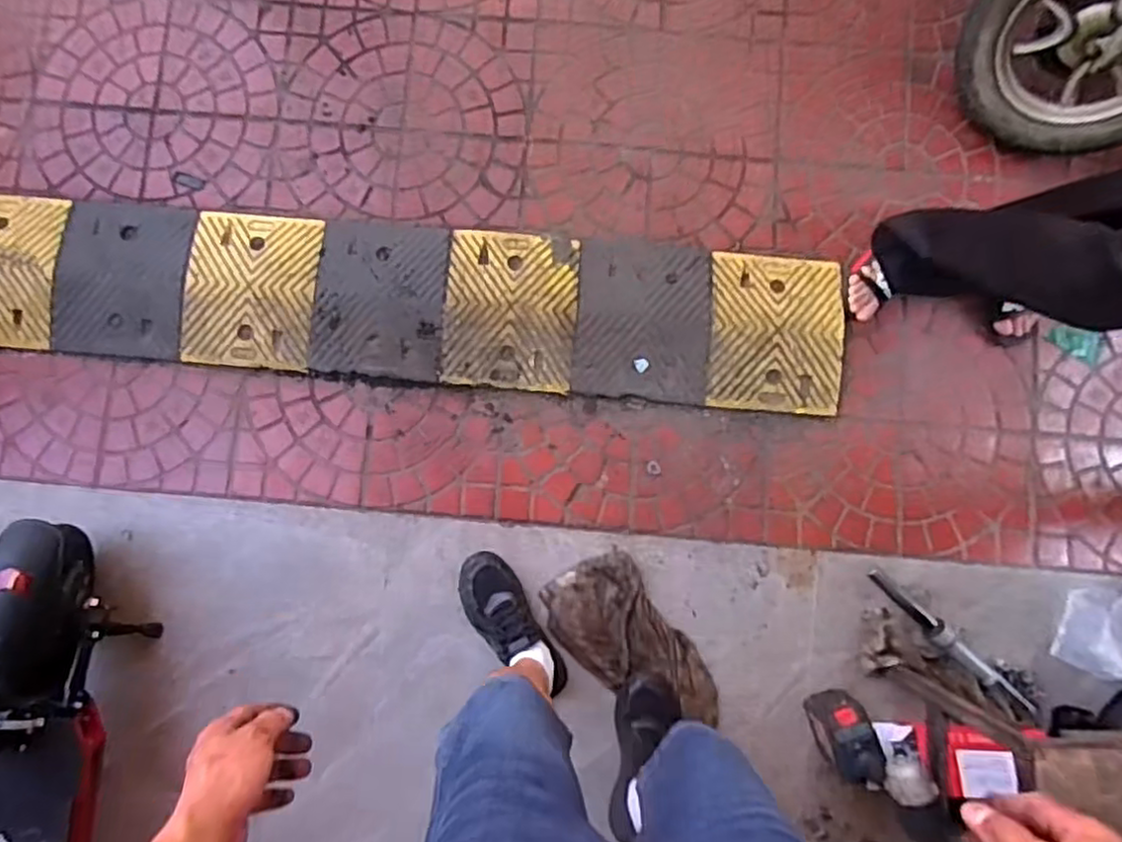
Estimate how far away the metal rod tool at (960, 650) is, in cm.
119.0
